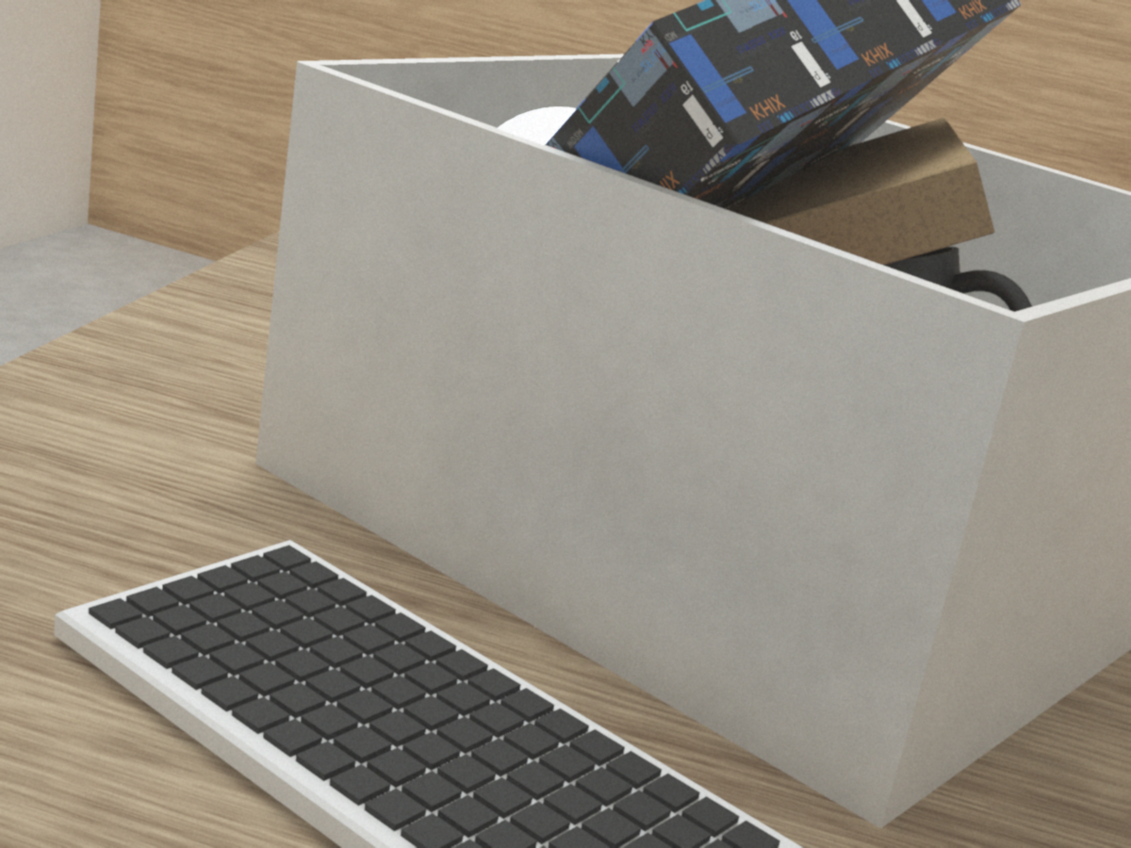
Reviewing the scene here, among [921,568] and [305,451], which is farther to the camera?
[305,451]

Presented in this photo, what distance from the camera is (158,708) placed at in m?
0.656

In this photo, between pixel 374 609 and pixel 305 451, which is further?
pixel 305 451

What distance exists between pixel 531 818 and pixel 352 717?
88 millimetres

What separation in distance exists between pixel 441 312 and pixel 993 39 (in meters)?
2.725

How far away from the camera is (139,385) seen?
96.8 cm

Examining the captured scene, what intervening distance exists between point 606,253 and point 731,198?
3.92 inches

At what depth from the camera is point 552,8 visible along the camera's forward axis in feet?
11.711

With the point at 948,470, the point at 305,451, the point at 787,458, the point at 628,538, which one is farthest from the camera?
the point at 305,451

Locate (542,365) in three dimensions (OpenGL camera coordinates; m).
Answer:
(-0.010, 0.027, -0.743)

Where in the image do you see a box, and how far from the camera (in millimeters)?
(765, 88), 678 millimeters

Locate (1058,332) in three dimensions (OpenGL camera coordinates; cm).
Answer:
(18.6, 3.5, -61.7)

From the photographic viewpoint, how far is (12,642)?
690mm

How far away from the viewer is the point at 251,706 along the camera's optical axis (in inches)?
25.38

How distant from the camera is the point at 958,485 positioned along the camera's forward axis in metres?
0.617

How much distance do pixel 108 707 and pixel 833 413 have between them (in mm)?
312

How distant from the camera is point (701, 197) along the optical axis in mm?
718

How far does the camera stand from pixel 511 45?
3630mm
